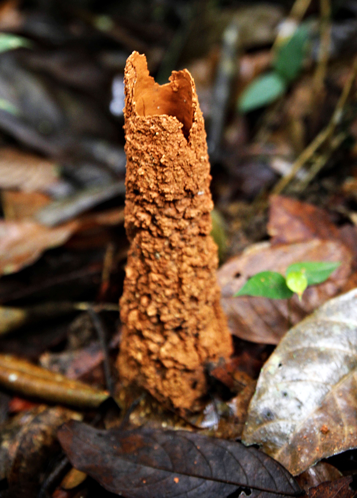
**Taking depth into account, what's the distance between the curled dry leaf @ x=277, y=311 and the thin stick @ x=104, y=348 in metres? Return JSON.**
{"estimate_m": 0.072}

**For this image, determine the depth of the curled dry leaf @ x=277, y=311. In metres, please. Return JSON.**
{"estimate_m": 0.221}

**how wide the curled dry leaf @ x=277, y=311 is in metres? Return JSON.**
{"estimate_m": 0.035}

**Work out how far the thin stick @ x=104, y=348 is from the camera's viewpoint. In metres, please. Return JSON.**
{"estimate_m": 0.236}

